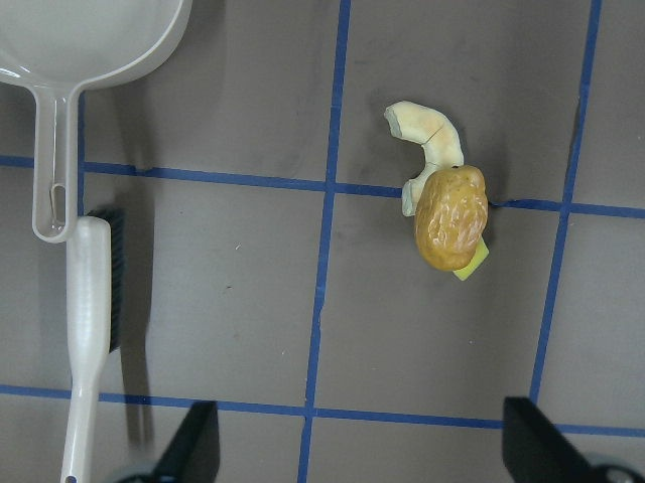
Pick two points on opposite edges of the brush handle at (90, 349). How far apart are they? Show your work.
Real span ≈ 3.4 cm
Endpoints: (69, 349), (108, 350)
Span in pixels = √((108 - 69)² + (350 - 349)²) = 39 px
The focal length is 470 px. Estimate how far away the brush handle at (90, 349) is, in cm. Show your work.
Distance = focal length × real span / span in pixels = 470 × 3.4 / 39 = 41.0 cm
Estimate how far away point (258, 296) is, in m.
0.471
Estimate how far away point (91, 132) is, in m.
0.443
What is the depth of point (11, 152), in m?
0.445
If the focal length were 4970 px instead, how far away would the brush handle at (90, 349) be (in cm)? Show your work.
Distance = focal length × real span / span in pixels = 4970 × 3.4 / 39 = 433.3 cm
